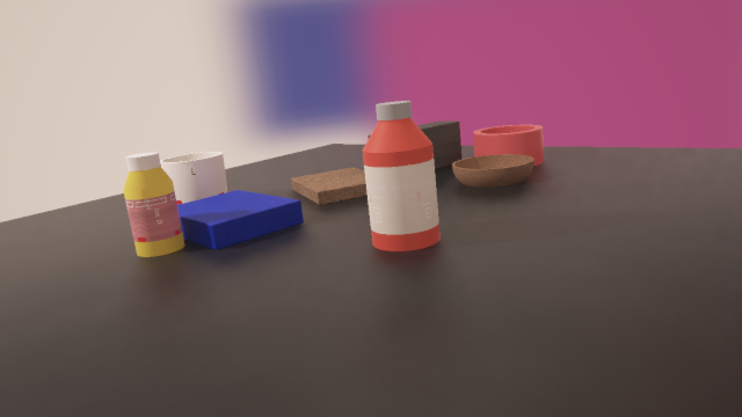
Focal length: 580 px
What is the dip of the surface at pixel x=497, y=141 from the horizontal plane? 90 degrees
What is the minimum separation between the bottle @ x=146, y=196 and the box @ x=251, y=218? 0.7 cm
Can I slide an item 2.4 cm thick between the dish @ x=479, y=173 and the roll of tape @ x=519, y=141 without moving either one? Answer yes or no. no
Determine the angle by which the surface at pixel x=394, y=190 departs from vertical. 0 degrees
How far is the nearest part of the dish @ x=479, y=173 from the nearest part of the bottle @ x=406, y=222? 17.0 cm
